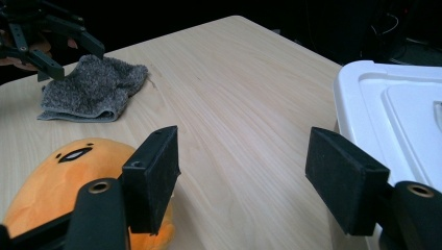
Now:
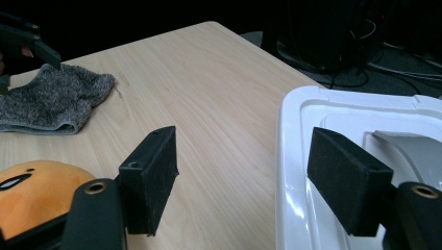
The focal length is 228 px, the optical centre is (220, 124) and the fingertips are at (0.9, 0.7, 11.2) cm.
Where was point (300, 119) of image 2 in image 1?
[361, 90]
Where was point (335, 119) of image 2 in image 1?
[397, 90]
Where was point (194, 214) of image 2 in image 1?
[239, 195]
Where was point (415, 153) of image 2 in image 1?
out of view
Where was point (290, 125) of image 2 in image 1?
[351, 96]
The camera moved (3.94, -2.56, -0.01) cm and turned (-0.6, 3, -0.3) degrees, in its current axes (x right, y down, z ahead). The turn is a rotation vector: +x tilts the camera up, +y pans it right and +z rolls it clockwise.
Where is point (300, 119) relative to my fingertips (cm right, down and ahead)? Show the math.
In image 1: (361, 90)
Lens distortion: small
Corrected for the turn = (361, 90) rotated by (0.6, -3, 0.3) degrees = (345, 89)
Parallax in x = 345 − 300 = 45 px
Pixels from centre = 345 − 220 = 125 px
Depth = (focal length × move right − pixels from centre × move ahead) / parallax = (228 × 3.94 − 125 × (-0.01)) / 45 = (898.32 − (-1.25)) / 45 = 899.57 / 45 = 20.0 cm
Right of the camera = (x − centre x) × depth / focal length = (300 − 220) × 20.0 / 228 = 7.0 cm
Down from the camera = (y − centre y) × depth / focal length = (119 − 124) × 20.0 / 228 = -0.4 cm
From the fingertips = (right, down, depth) − fingertips = (7.0, -0.4, 20.0) − (0.9, 0.7, 11.2) = (6.1, -1.1, 8.8) cm
Would the fingertips close on that exact spot? no
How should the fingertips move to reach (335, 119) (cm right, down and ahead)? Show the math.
In image 1: (397, 90)
Lens distortion: small
Corrected for the turn = (397, 90) rotated by (0.6, -3, 0.3) degrees = (379, 90)
Parallax in x = 379 − 335 = 44 px
Pixels from centre = 379 − 220 = 159 px
Depth = (focal length × move right − pixels from centre × move ahead) / parallax = (228 × 3.94 − 159 × (-0.01)) / 44 = (898.32 − (-1.59)) / 44 = 899.91 / 44 = 20.5 cm
Right of the camera = (x − centre x) × depth / focal length = (335 − 220) × 20.5 / 228 = 10.3 cm
Down from the camera = (y − centre y) × depth / focal length = (119 − 124) × 20.5 / 228 = -0.4 cm
From the fingertips = (right, down, depth) − fingertips = (10.3, -0.4, 20.5) − (0.9, 0.7, 11.2) = (9.4, -1.1, 9.3) cm
Would the fingertips close on that exact spot? no
